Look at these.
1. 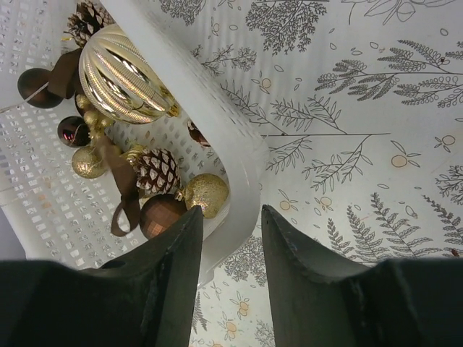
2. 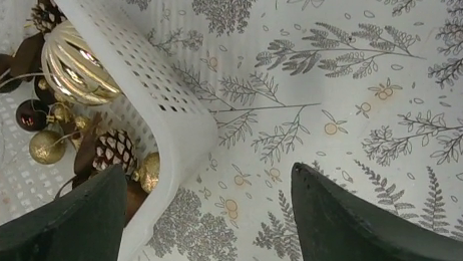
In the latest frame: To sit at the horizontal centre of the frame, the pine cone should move right.
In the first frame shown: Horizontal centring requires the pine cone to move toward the right.
